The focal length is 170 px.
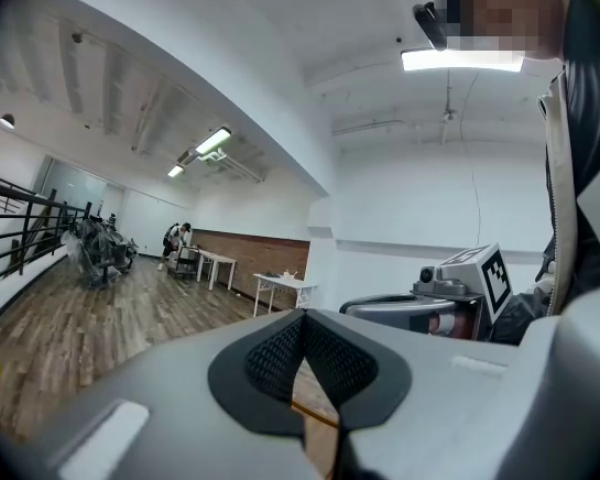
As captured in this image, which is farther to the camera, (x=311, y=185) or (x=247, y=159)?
(x=247, y=159)

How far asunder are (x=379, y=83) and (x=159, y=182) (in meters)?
6.459

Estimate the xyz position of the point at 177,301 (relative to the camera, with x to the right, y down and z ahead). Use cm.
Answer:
(-200.8, 103.3, 231.9)

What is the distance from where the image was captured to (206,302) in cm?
266.3

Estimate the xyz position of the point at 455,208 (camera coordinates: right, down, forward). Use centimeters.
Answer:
(205.0, -38.6, 168.2)

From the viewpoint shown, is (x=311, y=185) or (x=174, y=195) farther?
(x=174, y=195)

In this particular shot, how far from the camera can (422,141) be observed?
1988mm

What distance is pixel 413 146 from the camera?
205.7cm

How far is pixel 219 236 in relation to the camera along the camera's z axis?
454.5 centimetres

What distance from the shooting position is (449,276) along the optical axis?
0.150 m

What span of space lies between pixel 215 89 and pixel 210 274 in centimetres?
439.7

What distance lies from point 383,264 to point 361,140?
2045 mm

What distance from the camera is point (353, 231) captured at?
2391 mm

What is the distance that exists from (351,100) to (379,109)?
0.431 meters

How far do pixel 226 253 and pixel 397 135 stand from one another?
15.004 feet

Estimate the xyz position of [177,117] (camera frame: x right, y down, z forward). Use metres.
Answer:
(-2.627, -2.572, 2.525)

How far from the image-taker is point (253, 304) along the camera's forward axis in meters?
3.194

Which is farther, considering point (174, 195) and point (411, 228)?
point (174, 195)

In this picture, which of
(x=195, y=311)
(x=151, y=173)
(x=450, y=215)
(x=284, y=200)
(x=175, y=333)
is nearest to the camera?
(x=175, y=333)

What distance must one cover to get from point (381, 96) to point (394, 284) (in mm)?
2606

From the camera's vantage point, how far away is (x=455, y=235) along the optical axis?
1658 millimetres

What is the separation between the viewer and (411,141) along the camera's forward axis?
2.086m

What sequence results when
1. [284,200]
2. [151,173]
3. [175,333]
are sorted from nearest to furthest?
[175,333]
[284,200]
[151,173]
